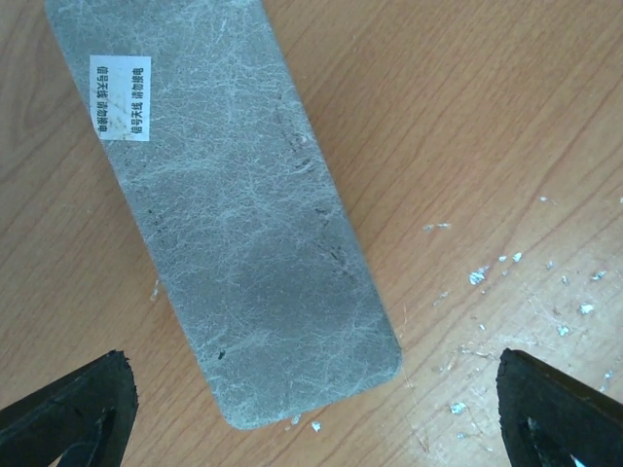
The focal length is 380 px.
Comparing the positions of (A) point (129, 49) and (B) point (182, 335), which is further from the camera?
(B) point (182, 335)

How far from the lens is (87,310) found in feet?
0.548

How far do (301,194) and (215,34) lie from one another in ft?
0.181

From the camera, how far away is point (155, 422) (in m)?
0.169

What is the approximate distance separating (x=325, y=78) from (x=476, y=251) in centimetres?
8.9

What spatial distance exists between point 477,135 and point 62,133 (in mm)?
169

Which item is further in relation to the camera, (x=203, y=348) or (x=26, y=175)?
(x=26, y=175)

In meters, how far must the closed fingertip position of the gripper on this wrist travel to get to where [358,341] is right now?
0.030

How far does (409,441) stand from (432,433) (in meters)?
0.010

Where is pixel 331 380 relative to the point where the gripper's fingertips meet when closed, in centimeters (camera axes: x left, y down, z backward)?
(-0.6, 1.3, -2.9)

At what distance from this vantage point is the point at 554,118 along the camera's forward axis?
14.1cm

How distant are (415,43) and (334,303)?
0.101 metres

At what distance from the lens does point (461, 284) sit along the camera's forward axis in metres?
0.151

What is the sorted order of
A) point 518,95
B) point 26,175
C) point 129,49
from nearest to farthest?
point 129,49, point 518,95, point 26,175

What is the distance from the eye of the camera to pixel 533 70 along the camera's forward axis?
0.140 m

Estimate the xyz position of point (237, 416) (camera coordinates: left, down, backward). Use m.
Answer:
(0.024, 0.062, -0.128)

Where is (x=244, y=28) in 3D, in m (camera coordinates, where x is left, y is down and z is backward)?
(0.019, -0.062, -0.114)

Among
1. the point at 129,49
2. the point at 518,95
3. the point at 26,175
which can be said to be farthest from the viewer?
the point at 26,175

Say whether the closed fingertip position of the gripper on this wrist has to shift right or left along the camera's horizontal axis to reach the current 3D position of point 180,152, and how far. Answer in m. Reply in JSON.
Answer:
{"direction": "left", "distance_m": 0.042}

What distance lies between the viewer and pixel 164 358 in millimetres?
166

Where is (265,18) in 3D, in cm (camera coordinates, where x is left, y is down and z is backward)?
(1.3, -6.5, -11.4)

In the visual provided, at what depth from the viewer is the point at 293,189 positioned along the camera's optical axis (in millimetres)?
118

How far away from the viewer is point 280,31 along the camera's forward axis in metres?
0.147

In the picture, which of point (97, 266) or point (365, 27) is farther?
point (97, 266)

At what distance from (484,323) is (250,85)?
125 mm

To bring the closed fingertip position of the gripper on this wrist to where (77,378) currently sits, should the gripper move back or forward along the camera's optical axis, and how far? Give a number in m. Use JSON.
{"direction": "back", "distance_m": 0.020}

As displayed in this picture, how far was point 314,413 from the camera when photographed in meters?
0.162
